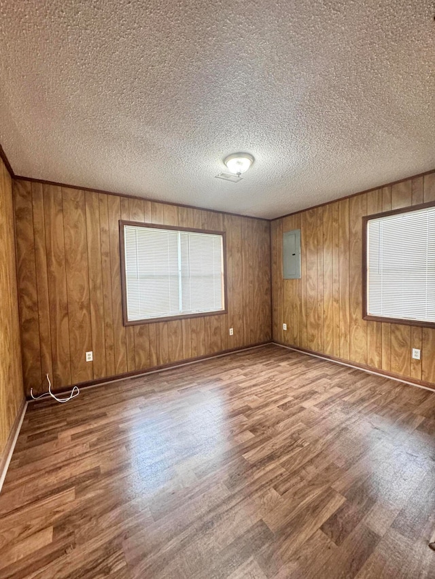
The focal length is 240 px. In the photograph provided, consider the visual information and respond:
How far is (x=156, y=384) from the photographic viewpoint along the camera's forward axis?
297 cm

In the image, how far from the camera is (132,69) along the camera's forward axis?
1270mm

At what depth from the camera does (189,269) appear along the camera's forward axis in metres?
3.71

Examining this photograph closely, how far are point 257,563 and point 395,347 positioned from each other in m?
2.81

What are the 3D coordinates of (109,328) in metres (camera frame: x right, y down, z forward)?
(-1.41, 0.50, 3.06)

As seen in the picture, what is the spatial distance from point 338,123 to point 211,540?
2.73 metres

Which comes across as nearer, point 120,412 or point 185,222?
point 120,412

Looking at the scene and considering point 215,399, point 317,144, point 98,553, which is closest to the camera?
point 98,553

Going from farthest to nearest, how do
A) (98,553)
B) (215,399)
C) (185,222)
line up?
1. (185,222)
2. (215,399)
3. (98,553)

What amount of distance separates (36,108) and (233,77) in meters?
1.29

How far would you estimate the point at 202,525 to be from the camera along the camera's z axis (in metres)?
1.25

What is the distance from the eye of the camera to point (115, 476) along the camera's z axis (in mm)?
1565

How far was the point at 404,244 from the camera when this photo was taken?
111 inches

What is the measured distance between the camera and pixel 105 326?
120 inches

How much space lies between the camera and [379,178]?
2740 mm

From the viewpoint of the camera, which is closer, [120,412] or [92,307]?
[120,412]

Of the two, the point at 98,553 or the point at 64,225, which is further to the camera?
the point at 64,225

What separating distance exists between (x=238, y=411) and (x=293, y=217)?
3.26 meters

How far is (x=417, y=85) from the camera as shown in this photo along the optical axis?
142cm

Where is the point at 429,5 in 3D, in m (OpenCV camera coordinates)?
(0.89, -1.20, 0.99)

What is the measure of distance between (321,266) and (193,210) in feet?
7.26

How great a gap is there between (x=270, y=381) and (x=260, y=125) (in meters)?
2.69

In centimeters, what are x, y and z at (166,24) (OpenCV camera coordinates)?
(-23, -119, 105)
